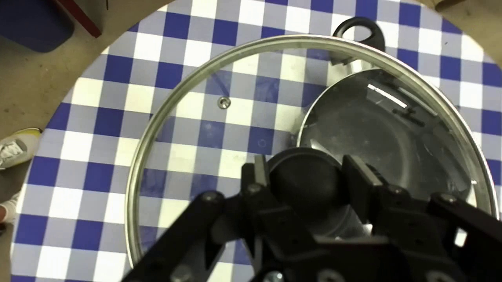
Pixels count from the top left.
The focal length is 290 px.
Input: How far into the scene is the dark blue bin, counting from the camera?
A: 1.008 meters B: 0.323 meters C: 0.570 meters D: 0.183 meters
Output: A: 1.008 meters
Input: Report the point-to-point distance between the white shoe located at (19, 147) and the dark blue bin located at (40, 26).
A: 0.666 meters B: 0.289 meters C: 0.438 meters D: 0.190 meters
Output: C: 0.438 meters
